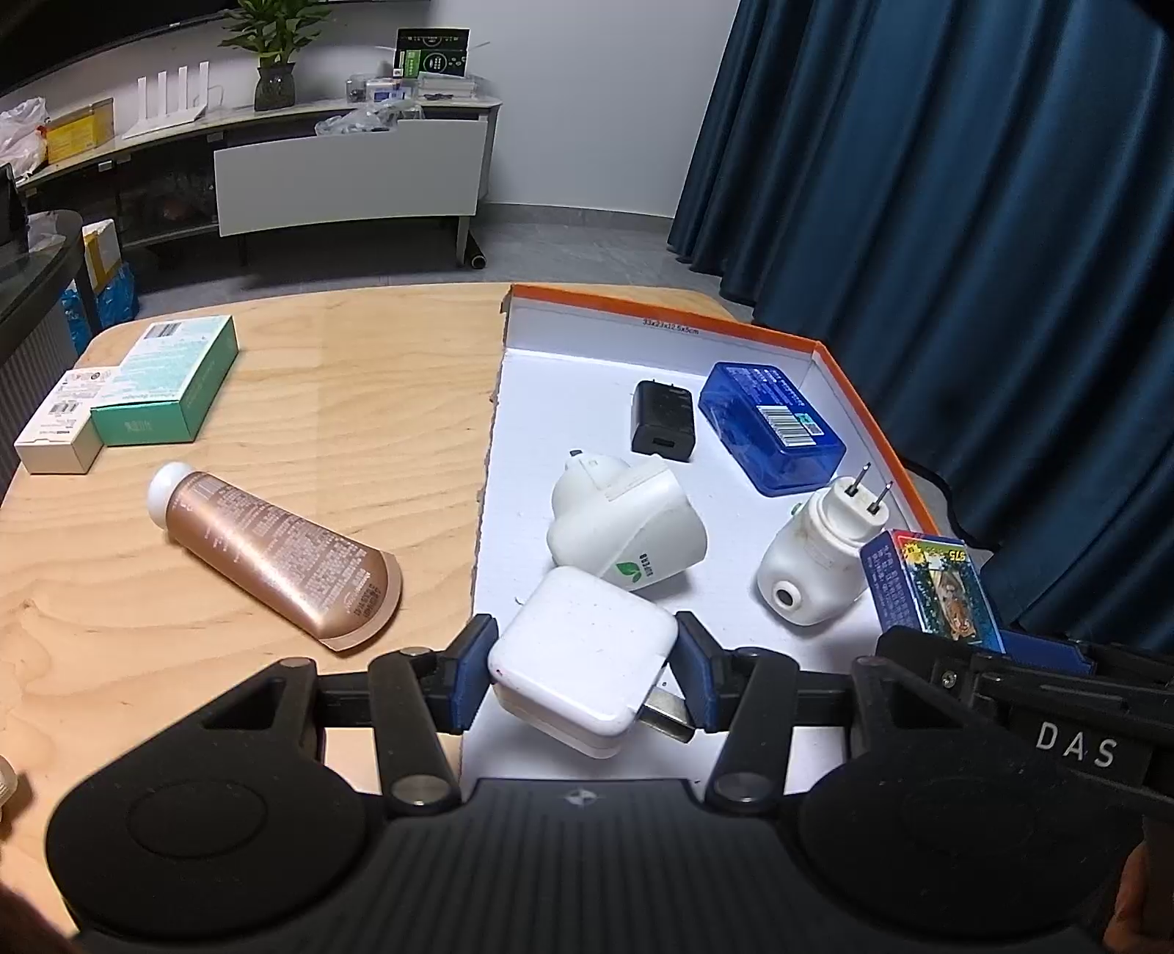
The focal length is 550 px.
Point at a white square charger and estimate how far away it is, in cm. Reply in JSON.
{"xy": [584, 660], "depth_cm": 12.9}
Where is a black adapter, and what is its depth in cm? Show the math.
Pixel: (662, 428)
Endpoints: (631, 417), (694, 423)
Size in pixels = sqrt((694 - 631)**2 + (423 - 417)**2) = 63 px
Physical size ~ 3.6 cm
Distance from the camera = focal length * physical size / size in pixels = 550 * 3.6 / 63 = 31.4 cm
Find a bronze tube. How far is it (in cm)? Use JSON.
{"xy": [271, 558], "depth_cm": 19.3}
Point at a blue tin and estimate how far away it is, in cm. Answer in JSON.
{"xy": [770, 425], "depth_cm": 29.8}
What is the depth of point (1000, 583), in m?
0.822
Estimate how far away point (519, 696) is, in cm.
12.6
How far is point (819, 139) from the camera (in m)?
1.064
